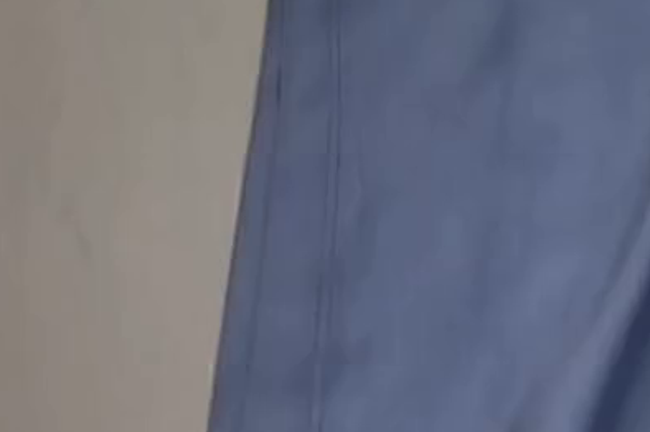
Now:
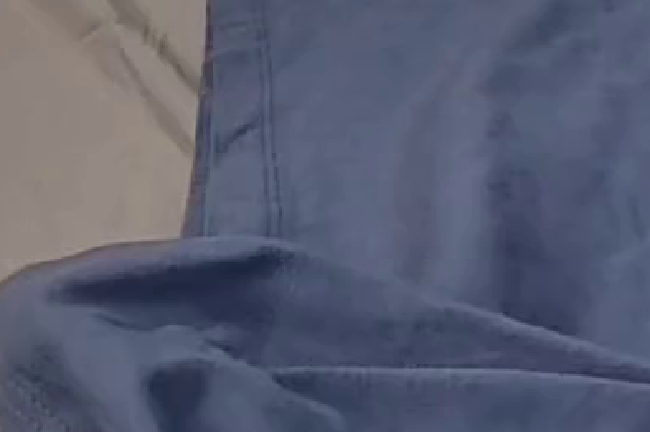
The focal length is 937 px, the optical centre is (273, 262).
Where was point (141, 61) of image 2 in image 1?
out of view
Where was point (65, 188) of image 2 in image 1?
out of view
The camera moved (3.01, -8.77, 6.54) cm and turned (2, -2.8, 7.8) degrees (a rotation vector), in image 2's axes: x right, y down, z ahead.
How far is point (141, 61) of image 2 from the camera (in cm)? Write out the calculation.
Same point in image 1: out of view, so can't triangulate
Estimated depth ≈ 34.1 cm
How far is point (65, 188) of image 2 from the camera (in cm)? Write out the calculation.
Same point in image 1: out of view, so can't triangulate
Estimated depth ≈ 30.5 cm
